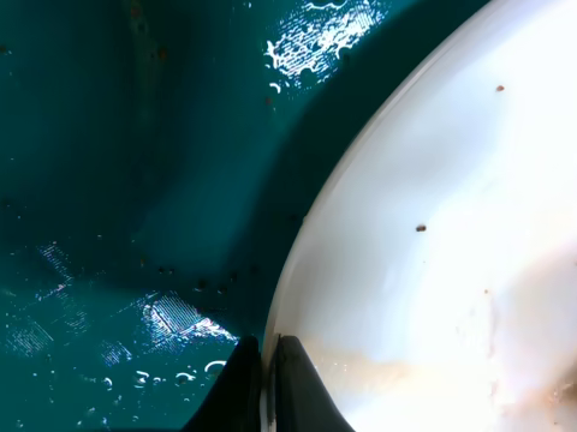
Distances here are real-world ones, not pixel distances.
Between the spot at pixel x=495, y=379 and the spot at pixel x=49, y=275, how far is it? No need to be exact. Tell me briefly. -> It's about 0.13 m.
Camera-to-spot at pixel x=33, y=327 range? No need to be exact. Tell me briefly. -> 0.09 m from the camera.
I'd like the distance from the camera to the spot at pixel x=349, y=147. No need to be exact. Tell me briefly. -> 0.09 m, roughly.
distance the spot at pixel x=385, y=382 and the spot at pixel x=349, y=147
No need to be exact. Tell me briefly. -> 0.07 m or so.
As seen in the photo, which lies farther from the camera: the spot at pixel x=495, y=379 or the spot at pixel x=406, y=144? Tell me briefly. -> That's the spot at pixel x=495, y=379.
